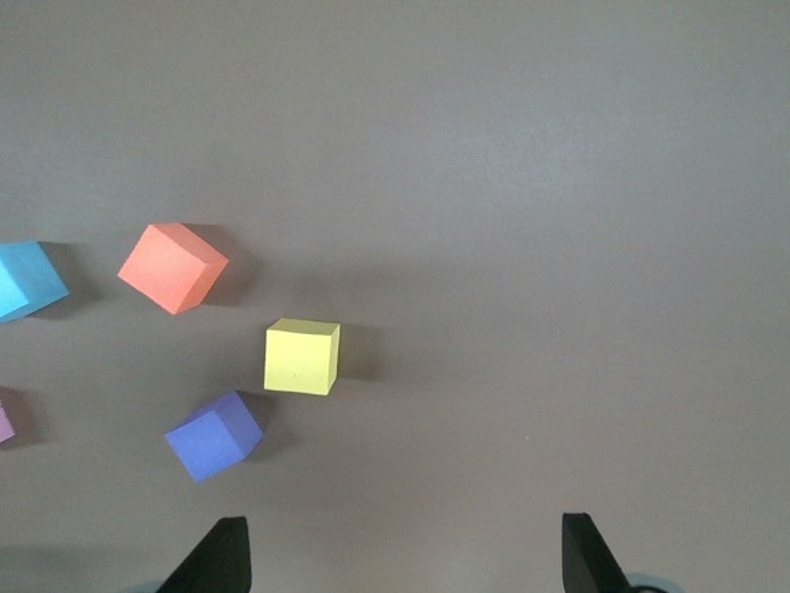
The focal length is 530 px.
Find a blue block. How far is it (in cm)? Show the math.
Location: (217, 437)
Edges: (198, 409), (232, 464)
Size in the image = sqrt((232 - 198)^2 + (464 - 409)^2) = 65 px
Actual size: about 6.6 cm
Depth = focal length * actual size / size in the image = 530 * 6.6 / 65 = 53.8 cm
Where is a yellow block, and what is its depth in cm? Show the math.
Location: (303, 348)
Edges: (266, 353), (336, 360)
Size in the image = sqrt((336 - 266)^2 + (360 - 353)^2) = 70 px
Actual size: about 6.6 cm
Depth = focal length * actual size / size in the image = 530 * 6.6 / 70 = 50.0 cm
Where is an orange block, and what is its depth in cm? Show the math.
Location: (171, 266)
Edges: (137, 242), (209, 290)
Size in the image = sqrt((209 - 137)^2 + (290 - 242)^2) = 87 px
Actual size: about 7.8 cm
Depth = focal length * actual size / size in the image = 530 * 7.8 / 87 = 47.5 cm
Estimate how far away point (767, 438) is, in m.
0.594
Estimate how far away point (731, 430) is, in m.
0.592
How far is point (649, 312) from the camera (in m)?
0.562
